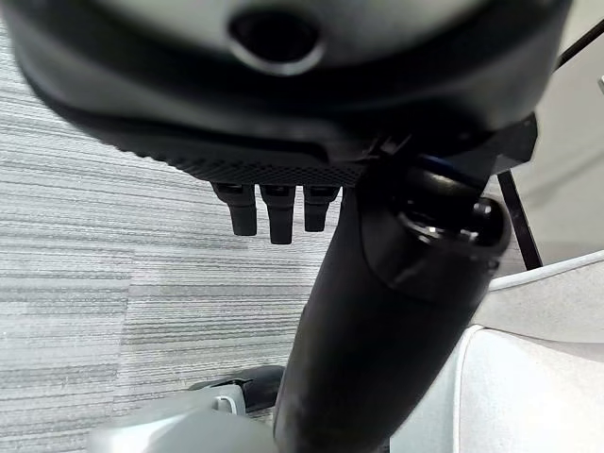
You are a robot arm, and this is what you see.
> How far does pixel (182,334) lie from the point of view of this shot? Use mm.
The camera is 499 mm from pixel (182,334).
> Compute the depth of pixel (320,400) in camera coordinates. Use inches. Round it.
I'd say 5 in.
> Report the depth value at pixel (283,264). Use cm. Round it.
61 cm or so.
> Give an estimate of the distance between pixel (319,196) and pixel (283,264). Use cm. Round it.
Roughly 50 cm in a straight line.
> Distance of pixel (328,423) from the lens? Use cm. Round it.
12 cm from the camera.
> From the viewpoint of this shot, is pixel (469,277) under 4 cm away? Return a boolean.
false
